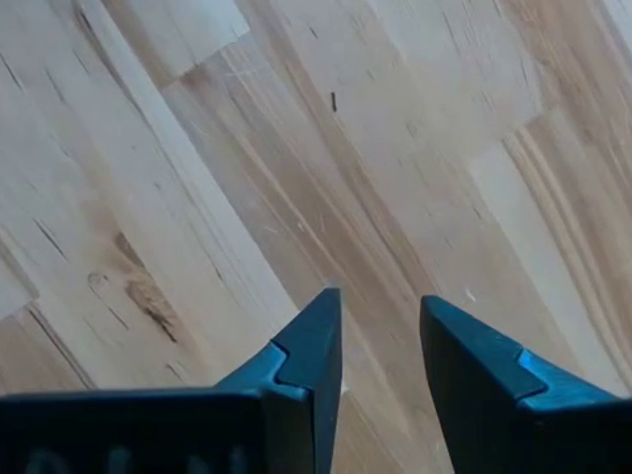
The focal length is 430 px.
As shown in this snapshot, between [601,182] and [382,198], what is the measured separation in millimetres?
89

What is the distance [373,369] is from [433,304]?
9.0 cm

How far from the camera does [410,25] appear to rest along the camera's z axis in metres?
0.16

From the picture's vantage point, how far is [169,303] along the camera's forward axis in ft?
0.60

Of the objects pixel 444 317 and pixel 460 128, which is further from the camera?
pixel 460 128

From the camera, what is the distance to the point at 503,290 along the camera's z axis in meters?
0.17

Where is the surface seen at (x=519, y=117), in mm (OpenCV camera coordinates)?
(81, -47, 163)

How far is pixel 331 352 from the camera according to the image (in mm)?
76

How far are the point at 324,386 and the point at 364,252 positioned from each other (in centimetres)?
10.5

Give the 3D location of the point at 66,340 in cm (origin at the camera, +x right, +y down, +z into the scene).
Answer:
(-10.4, 4.4, 18.7)

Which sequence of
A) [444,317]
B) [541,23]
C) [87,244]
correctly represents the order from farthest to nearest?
1. [87,244]
2. [541,23]
3. [444,317]

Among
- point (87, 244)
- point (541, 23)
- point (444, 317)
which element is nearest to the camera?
point (444, 317)

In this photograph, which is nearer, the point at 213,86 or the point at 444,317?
the point at 444,317

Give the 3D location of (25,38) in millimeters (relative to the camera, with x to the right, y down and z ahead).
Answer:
(-114, -78, 177)

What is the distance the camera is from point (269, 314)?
0.587 feet

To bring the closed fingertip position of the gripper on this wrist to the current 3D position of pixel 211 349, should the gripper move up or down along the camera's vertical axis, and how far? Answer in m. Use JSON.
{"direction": "down", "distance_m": 0.028}

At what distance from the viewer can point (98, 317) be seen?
0.18 metres

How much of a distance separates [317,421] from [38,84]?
181 millimetres

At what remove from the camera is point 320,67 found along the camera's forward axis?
0.17 metres

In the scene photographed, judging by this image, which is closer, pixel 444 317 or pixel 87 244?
pixel 444 317

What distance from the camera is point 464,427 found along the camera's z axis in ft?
0.25

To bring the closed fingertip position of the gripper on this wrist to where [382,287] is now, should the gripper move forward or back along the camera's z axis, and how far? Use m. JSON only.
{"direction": "forward", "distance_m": 0.066}

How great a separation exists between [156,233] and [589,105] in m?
0.18

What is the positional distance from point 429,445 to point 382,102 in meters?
0.14

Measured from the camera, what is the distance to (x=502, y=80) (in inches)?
6.38

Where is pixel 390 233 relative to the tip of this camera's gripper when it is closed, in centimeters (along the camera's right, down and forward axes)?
(1.1, -2.0, 6.4)

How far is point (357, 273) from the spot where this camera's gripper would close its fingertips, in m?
0.07
